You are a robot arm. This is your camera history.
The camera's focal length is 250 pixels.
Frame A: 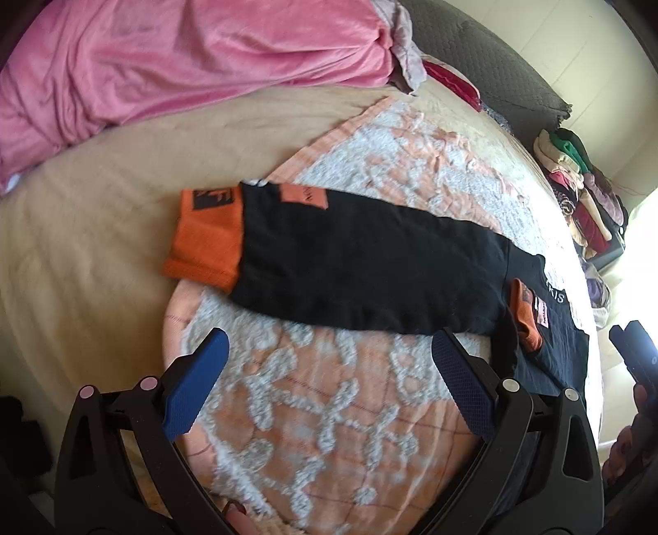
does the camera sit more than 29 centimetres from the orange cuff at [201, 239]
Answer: No.
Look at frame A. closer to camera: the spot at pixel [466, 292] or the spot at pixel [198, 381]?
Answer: The spot at pixel [198, 381].
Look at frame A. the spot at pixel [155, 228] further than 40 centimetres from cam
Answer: No.
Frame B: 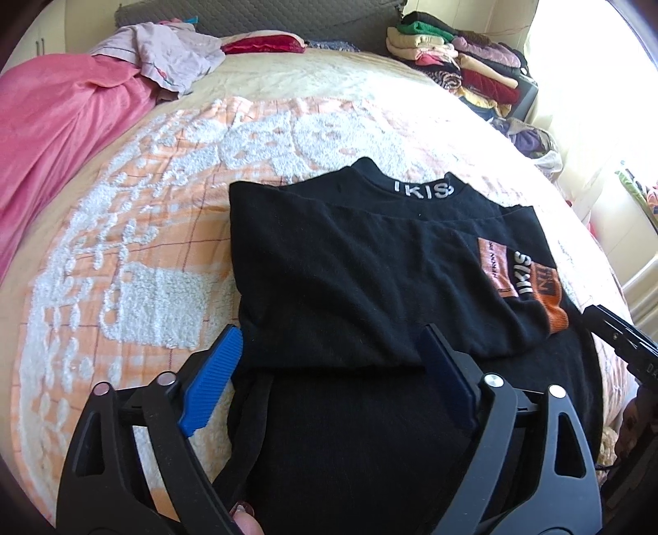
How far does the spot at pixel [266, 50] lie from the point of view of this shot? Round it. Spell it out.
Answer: Ninety-three centimetres.
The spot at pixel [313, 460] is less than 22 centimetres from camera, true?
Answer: Yes.
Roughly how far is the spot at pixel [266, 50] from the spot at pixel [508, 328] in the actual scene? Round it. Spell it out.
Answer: One hundred forty-five centimetres.
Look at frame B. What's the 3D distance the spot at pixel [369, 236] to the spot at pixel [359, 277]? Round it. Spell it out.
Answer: Four centimetres.
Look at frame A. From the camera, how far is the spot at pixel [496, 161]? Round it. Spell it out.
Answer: Sixty-two centimetres.
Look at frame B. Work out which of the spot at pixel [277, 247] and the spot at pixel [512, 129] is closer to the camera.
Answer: The spot at pixel [277, 247].
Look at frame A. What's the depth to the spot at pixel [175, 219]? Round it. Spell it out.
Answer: Sixteen centimetres.
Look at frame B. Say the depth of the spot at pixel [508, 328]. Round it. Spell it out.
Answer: Seventeen centimetres.
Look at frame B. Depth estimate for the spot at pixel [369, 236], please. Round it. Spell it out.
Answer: Twenty centimetres.
